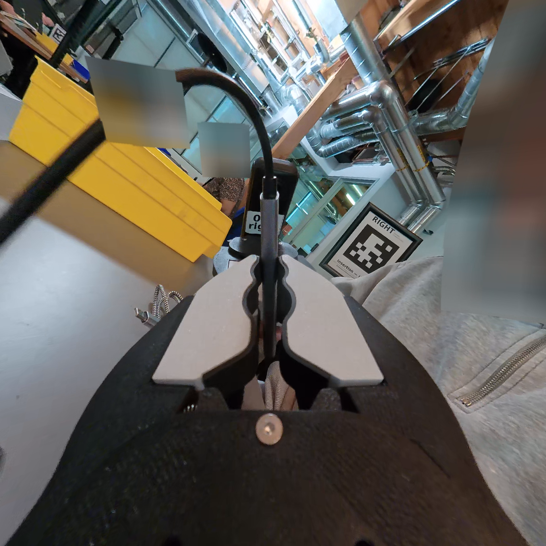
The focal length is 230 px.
Is the gap between the camera and pixel (346, 196) smaller than 630 cm?
=> Yes.
Depth reading at pixel (299, 40)?
=> 319 cm.
checking depth order, pixel (160, 240) or pixel (350, 171) nearer the camera?
=> Pixel (160, 240).
Distance to pixel (102, 23) exceeds distance to pixel (544, 503) by how much?
=> 78 cm.
Distance of pixel (35, 133) from the lens?
=> 28 cm.
Pixel (35, 133) from pixel (544, 503), distance?
=> 61 cm.
